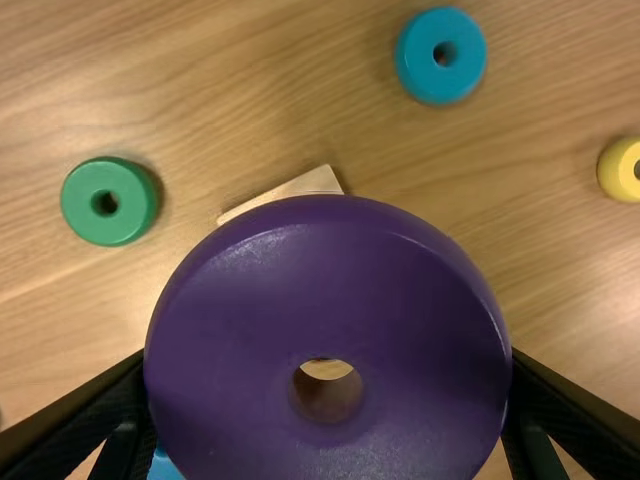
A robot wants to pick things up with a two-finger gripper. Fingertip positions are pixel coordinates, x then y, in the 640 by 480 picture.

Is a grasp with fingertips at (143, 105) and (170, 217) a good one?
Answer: No

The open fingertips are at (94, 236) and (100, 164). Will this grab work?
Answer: No

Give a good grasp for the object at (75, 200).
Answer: [[107, 143], [123, 259]]

